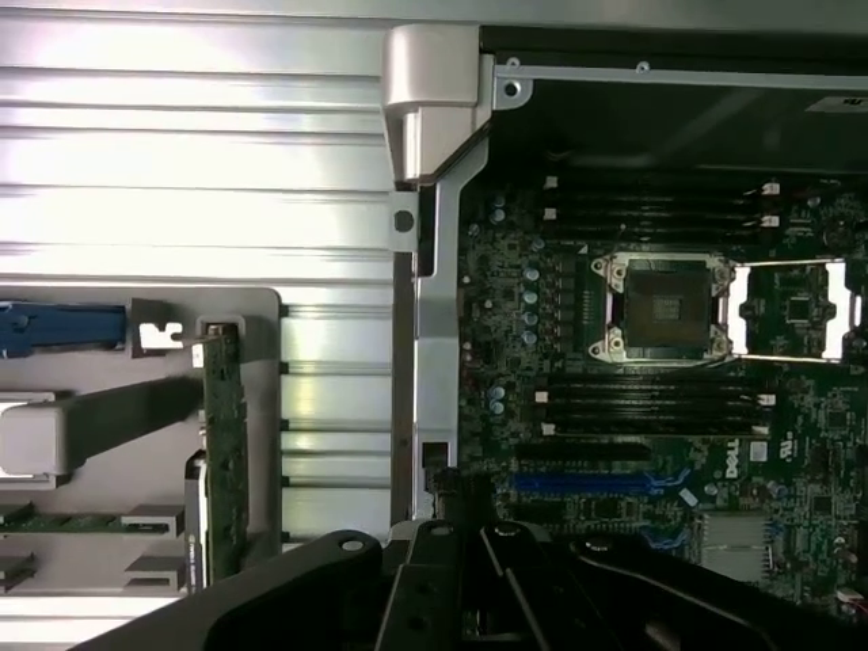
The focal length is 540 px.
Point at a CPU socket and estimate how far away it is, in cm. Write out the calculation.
Location: (665, 297)
Endpoints: (606, 307), (724, 310)
Size in pixels = sqrt((724 - 606)**2 + (310 - 307)**2) = 118 px
Actual size ~ 7.9 cm
Depth = focal length * actual size / size in pixels = 540 * 7.9 / 118 = 36.2 cm
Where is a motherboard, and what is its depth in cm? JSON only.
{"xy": [665, 380], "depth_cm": 35.3}
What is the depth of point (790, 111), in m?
0.25
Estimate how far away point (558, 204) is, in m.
0.34
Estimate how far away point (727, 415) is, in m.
0.35
